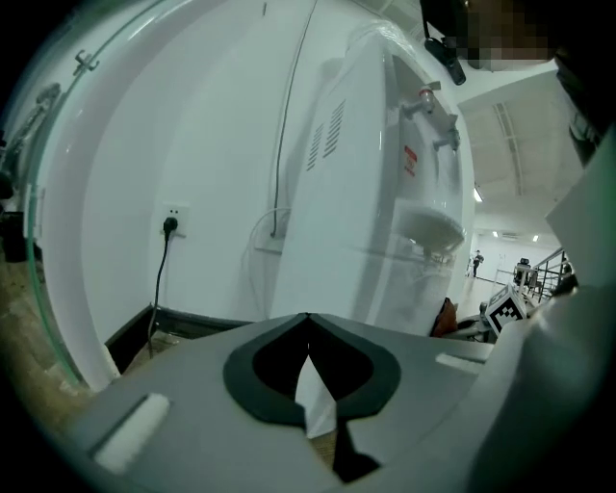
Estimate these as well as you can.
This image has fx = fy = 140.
Along the camera's viewing axis, the dispenser @ (385, 164) is 12.2 cm out.
The camera sees the wall socket @ (181, 218) at a depth of 31.8 cm.
The spot at pixel (311, 125) is at a depth of 37.3 cm.
From the lens, the spot at pixel (247, 205) is about 36.5 cm away.
The spot at pixel (241, 156) is farther from the camera than the spot at pixel (343, 283) by 19.8 cm.
Between the spot at pixel (218, 296) and the spot at pixel (294, 235), the one lying at greater depth is the spot at pixel (218, 296).
